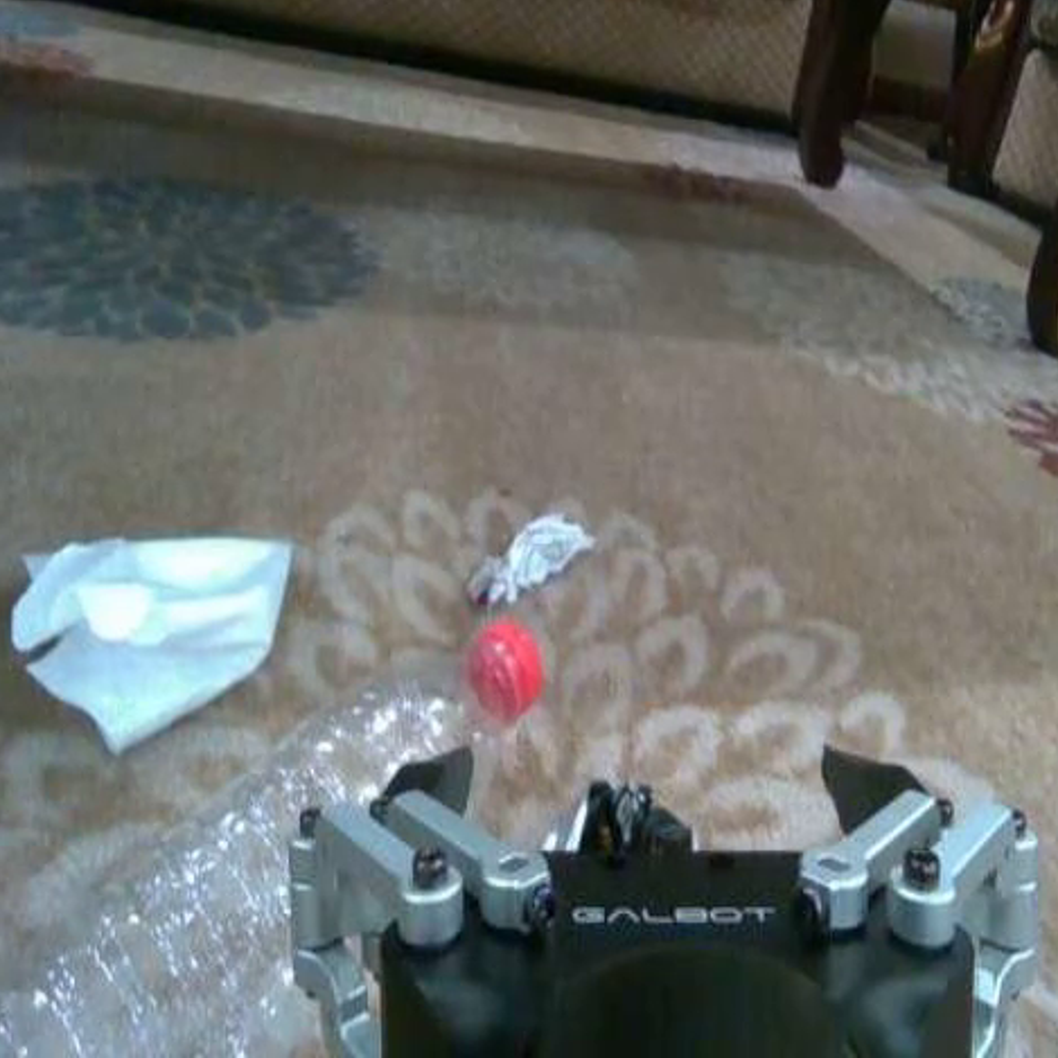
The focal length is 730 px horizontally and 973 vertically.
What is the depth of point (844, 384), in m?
0.713
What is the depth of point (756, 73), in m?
1.788
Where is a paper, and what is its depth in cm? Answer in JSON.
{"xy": [161, 623], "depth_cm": 28.8}
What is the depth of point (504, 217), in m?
0.908
